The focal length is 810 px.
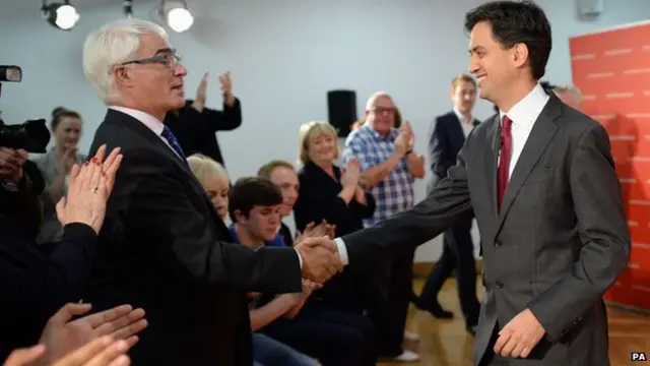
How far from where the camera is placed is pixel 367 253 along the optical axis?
2.25 m

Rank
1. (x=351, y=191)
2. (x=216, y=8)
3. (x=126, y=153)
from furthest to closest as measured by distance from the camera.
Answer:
1. (x=216, y=8)
2. (x=351, y=191)
3. (x=126, y=153)

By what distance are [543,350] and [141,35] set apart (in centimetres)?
118

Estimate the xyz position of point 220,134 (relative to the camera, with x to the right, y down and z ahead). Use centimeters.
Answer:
(-80, -37, 625)

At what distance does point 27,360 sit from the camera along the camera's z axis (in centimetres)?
128

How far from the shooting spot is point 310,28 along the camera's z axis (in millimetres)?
6332

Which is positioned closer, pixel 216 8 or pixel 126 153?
pixel 126 153

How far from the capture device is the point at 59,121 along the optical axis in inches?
181

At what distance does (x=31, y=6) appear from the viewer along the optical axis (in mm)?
5930

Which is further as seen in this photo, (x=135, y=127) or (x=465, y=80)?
(x=465, y=80)

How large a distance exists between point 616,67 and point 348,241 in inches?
136

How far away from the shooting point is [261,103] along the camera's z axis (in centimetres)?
628

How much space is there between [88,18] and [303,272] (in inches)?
181

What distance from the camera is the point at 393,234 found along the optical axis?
2.21m

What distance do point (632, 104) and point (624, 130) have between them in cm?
17

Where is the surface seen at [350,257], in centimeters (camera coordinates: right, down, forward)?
(7, 21, 226)

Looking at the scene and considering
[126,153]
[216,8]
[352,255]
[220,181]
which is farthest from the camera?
[216,8]

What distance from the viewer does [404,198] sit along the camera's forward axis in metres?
4.63

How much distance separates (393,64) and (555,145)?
15.4 ft

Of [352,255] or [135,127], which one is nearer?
[135,127]

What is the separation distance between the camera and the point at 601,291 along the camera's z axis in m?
1.71

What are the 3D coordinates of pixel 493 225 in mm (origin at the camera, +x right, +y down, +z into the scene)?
(385, 97, 1854)

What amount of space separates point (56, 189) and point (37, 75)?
224 cm
